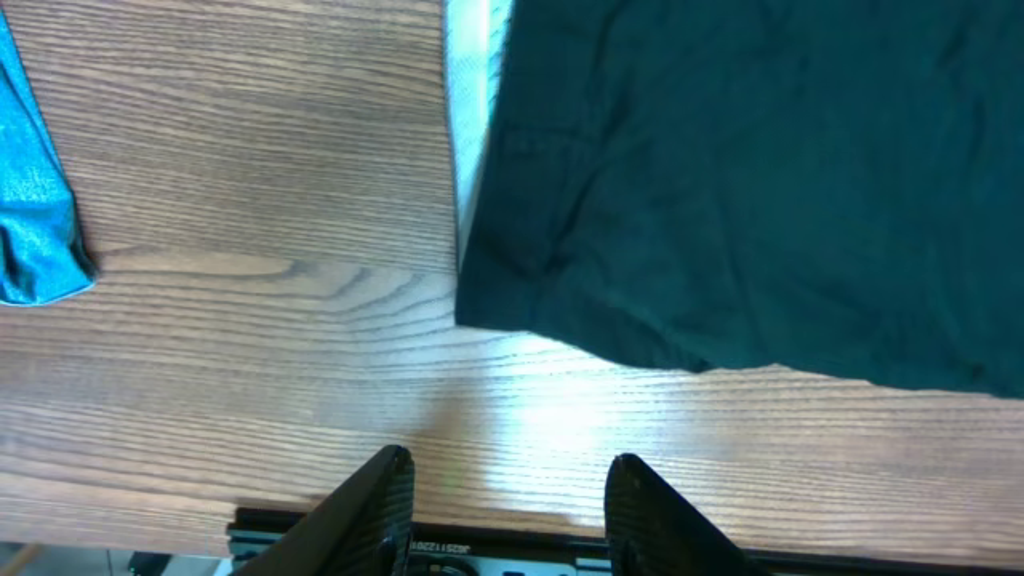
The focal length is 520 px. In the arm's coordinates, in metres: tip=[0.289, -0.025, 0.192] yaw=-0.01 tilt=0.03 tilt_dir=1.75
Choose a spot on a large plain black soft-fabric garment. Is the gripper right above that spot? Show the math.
Large plain black soft-fabric garment: at (752, 205)
Where the gripper would land: (515, 197)
Error right in the image ≈ 0.128 m
Error up in the image ≈ -0.003 m
Image right, in the arm's axes = (cos(yaw), sin(yaw)) = (cos(-0.01), sin(-0.01)) = (1.000, -0.010)
Image up, in the arm's axes = (-sin(yaw), cos(yaw)) = (0.010, 1.000)
Move = error right × image right + error up × image up = 0.128 × (1.000, -0.010) + (-0.003) × (0.010, 1.000) = (0.128, -0.004) m
Goal = tip + move = (0.289, -0.025) + (0.128, -0.004) = (0.417, -0.029) m
Length of the move = √(0.128² + (-0.004)²) = 0.128 m
Lined up (within 0.02 m)? 0.128 ≥ 0.02, so no
